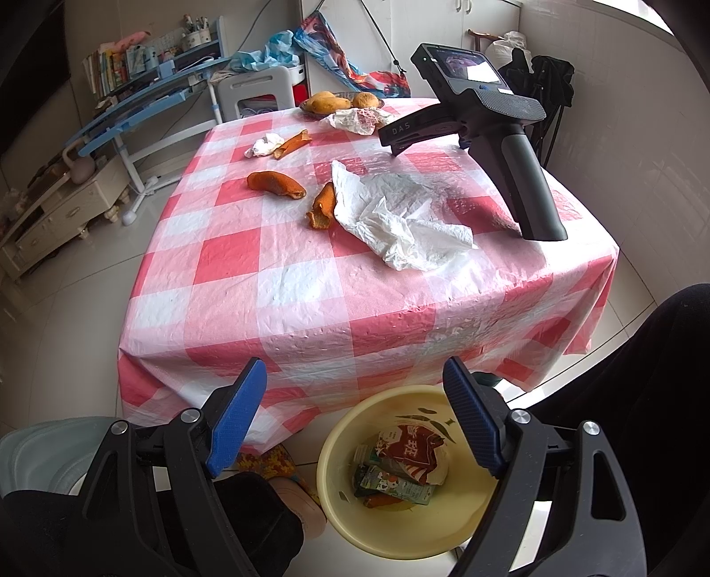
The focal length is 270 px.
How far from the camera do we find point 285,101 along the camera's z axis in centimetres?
96.1

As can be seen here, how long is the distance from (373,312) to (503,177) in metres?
0.16

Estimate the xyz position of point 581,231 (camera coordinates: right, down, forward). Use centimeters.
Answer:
(23.9, -6.0, 20.7)

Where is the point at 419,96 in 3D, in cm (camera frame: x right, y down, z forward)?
(33.7, -98.8, 112.7)

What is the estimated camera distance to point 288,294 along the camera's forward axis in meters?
0.18

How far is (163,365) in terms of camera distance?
6.51 inches

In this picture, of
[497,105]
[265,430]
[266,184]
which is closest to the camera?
[497,105]

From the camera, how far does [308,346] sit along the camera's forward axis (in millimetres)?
172

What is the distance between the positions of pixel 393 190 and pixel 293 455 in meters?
0.50

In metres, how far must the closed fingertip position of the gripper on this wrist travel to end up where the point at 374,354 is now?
0.07

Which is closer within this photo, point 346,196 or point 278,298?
point 278,298

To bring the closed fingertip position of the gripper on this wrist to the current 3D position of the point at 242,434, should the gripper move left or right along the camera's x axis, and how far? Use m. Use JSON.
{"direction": "left", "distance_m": 0.041}

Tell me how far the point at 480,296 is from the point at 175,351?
21.4 centimetres

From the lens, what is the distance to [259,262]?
198 millimetres

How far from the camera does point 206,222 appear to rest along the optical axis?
0.775ft

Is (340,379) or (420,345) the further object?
(340,379)

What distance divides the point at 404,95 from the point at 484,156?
47.33 inches

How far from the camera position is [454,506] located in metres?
0.32

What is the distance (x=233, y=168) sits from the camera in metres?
0.30

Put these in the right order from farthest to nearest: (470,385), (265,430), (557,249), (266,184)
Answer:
(265,430)
(266,184)
(557,249)
(470,385)

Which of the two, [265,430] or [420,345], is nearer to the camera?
[420,345]

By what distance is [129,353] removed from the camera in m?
0.15

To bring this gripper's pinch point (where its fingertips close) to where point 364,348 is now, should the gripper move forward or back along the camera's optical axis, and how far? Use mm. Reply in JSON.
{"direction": "forward", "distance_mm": 58}

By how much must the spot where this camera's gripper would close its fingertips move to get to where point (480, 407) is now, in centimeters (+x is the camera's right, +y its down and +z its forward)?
(4.4, 0.6, -5.0)

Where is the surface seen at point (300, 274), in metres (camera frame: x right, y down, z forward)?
(-0.037, -0.010, 0.189)

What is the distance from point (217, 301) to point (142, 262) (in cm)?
11.7

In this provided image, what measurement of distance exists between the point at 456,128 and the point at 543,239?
118mm
